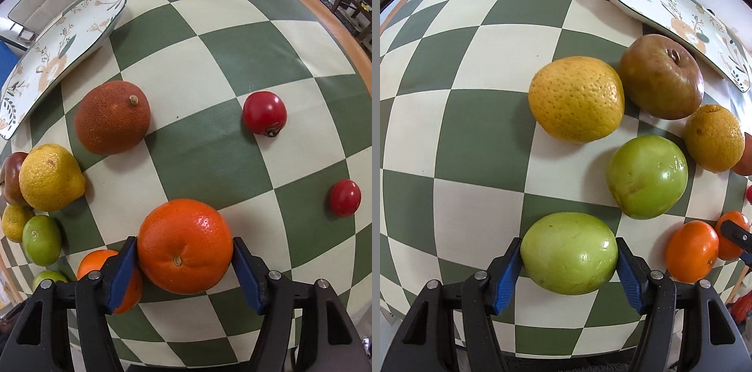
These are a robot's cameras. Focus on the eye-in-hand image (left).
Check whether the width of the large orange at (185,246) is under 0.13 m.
Yes
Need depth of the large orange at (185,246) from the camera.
Measured from the camera, the large orange at (185,246) is 0.089 m away.
